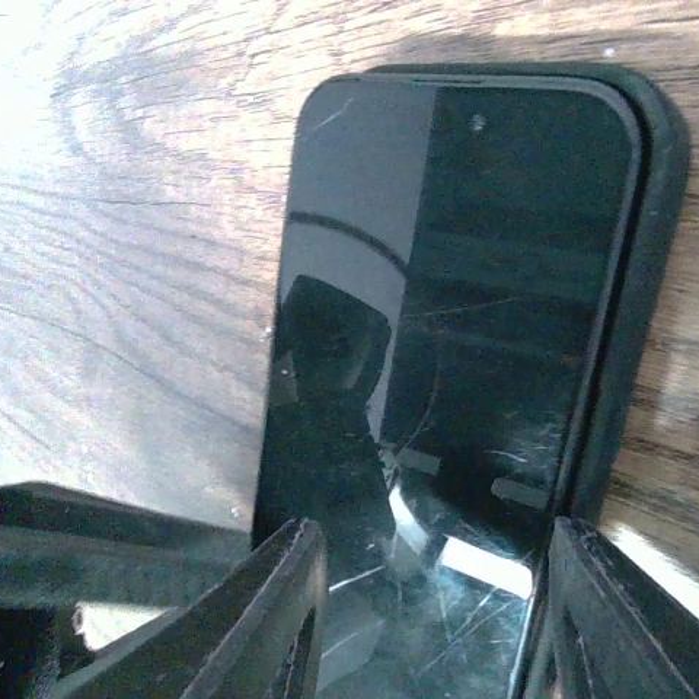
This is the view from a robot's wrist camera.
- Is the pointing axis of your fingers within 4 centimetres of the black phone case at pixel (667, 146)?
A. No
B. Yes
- A. No
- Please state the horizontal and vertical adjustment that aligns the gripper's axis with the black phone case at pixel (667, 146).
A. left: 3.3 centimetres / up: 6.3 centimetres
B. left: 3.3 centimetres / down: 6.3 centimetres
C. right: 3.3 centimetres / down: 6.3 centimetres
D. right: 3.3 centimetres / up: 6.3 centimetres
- D. right: 3.3 centimetres / up: 6.3 centimetres
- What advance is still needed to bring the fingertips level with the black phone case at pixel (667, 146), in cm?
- 1.6 centimetres
